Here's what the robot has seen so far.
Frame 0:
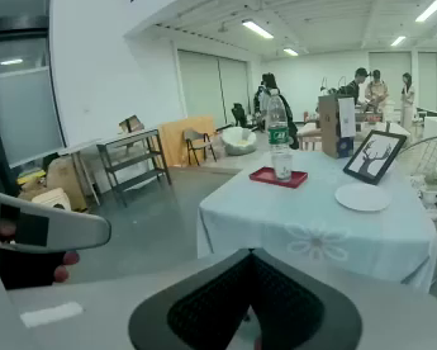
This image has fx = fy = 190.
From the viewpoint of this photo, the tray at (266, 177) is two feet away.
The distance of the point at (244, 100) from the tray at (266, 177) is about eighteen feet.
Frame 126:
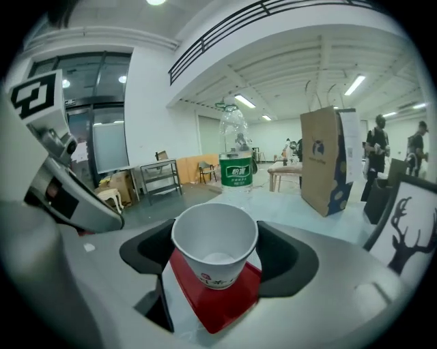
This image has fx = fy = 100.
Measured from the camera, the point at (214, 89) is eight feet away.
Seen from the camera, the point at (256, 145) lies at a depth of seventeen feet.
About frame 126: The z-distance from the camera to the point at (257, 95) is nine feet.
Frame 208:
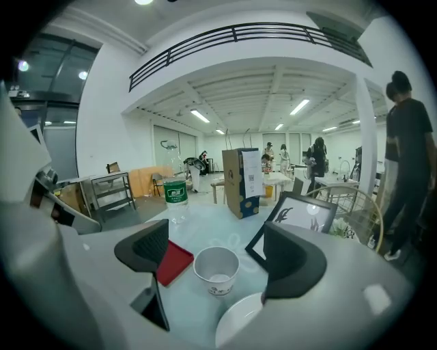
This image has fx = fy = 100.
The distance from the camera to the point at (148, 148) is ten feet.
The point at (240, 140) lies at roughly sixteen feet from the camera.
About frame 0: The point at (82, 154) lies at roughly eight feet from the camera.
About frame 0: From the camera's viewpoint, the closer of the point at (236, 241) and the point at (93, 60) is the point at (236, 241).
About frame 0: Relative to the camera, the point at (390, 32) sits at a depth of nine feet.
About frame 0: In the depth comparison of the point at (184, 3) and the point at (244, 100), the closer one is the point at (184, 3).
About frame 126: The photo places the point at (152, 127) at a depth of eight feet.
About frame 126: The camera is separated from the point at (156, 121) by eight feet.
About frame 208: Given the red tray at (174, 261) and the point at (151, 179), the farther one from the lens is the point at (151, 179).
